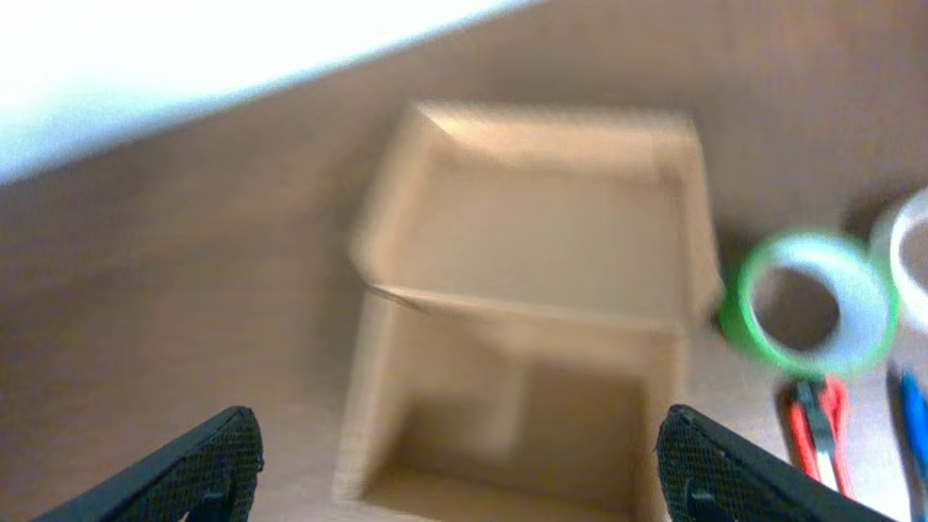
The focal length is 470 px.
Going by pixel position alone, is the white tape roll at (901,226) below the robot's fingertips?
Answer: No.
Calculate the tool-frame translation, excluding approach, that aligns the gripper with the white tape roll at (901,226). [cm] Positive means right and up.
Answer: 31.1, -5.1
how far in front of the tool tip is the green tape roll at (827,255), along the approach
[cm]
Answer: 22.3
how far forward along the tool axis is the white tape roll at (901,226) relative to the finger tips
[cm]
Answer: 24.0
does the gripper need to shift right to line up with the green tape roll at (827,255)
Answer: Yes.
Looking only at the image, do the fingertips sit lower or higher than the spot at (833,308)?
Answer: Lower.
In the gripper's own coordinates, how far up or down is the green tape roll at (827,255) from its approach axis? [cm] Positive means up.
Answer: -6.6
